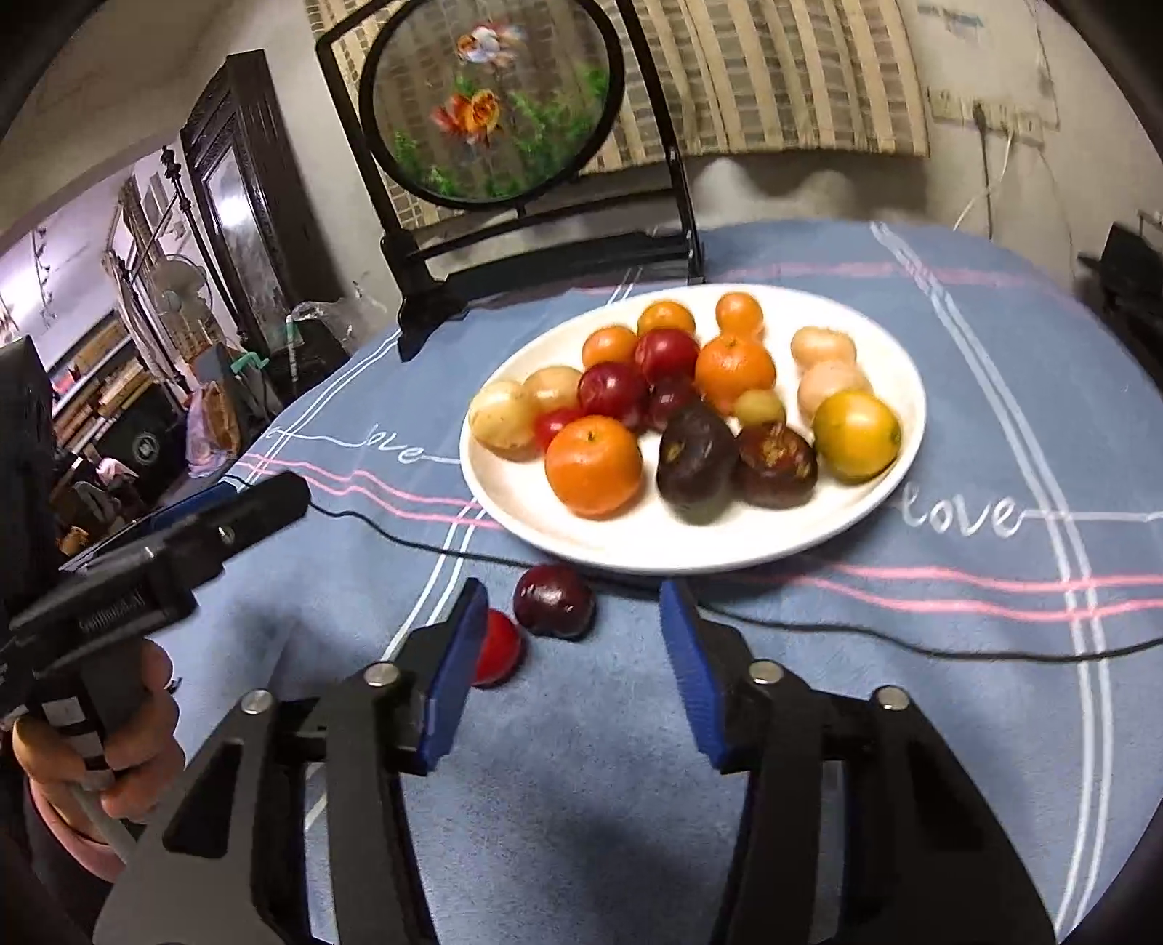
Prompt: Is the mandarin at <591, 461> narrow enough to fit in the gripper, which opens to 10 cm?
(A) No
(B) Yes
Response: (B) Yes

Prompt: Assuming the camera doesn't move, which way should the yellow-tan round fruit at <858, 428> be pushed sideways so it sits in the horizontal centre of the image?
(A) left
(B) right
Response: (A) left

Prompt: Considering the location of the plate at <648, 539>, what displacement along the camera's left/right, up/down and forward/back would the mandarin at <591, 461> need to reach it?
(A) right 2.5 cm / down 3.4 cm / forward 0.1 cm
(B) left 2.5 cm / up 3.4 cm / forward 0.1 cm
(C) left 2.5 cm / down 3.4 cm / forward 0.1 cm
(D) right 2.5 cm / up 3.4 cm / forward 0.1 cm
Response: (A) right 2.5 cm / down 3.4 cm / forward 0.1 cm

